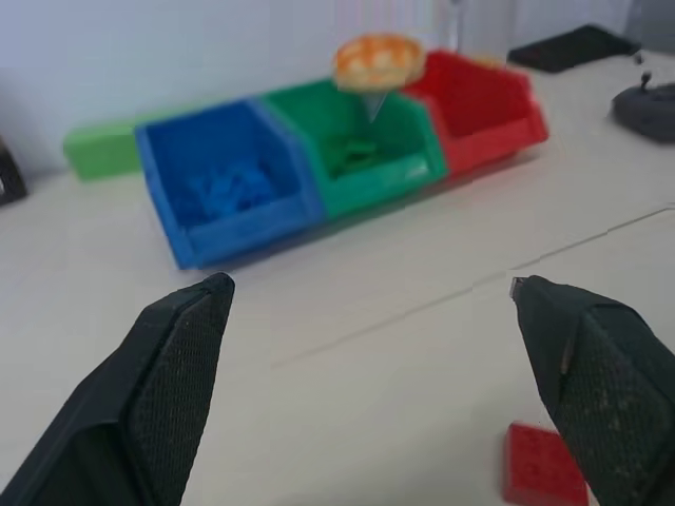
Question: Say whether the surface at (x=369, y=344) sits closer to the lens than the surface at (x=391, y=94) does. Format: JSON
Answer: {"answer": true}

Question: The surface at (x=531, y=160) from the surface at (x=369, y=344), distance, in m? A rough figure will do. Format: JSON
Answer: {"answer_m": 0.28}

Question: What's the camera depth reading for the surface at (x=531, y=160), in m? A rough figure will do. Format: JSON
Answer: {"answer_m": 0.42}

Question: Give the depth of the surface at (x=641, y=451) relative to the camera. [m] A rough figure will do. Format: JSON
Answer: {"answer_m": 0.06}

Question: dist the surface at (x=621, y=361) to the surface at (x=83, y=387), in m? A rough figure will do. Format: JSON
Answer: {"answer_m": 0.08}

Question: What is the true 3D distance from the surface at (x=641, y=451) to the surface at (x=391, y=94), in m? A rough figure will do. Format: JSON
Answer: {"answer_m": 0.39}

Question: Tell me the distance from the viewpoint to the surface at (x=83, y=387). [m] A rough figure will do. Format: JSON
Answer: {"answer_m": 0.06}

